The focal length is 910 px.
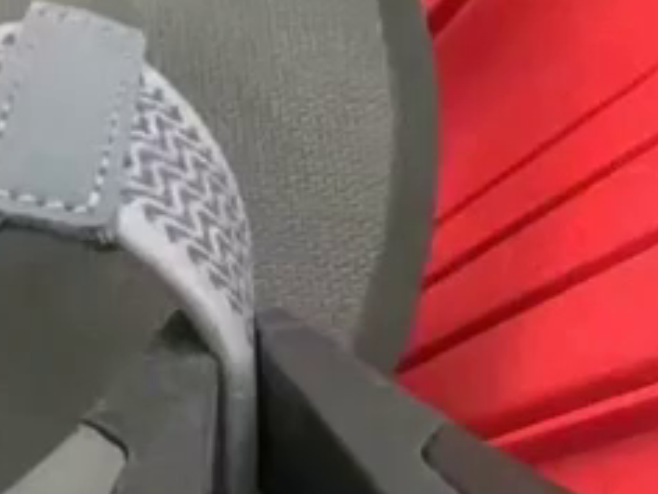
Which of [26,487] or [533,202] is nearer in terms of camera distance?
[26,487]

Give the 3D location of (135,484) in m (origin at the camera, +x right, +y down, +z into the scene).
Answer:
(-0.014, 0.017, 0.063)

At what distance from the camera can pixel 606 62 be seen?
0.21m

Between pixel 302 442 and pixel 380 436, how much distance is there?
1.3 centimetres

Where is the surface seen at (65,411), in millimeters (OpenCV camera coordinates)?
(-34, 21, 113)

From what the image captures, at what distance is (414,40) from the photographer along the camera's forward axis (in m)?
0.16

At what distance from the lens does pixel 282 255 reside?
0.504 ft

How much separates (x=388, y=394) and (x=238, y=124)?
0.279 feet

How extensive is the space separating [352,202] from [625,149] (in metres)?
0.07

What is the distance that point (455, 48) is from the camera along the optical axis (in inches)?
9.85

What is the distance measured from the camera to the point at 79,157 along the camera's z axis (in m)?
0.09

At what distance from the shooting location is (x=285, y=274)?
0.502 ft

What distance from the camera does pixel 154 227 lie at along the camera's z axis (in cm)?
8.8

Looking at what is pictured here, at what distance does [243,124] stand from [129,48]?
0.06 metres

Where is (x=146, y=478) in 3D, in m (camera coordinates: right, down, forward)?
(-0.013, 0.017, 0.064)

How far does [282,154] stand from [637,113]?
0.08 metres

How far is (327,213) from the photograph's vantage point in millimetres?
155

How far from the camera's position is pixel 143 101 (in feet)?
0.31

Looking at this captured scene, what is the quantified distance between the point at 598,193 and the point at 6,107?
0.465 feet
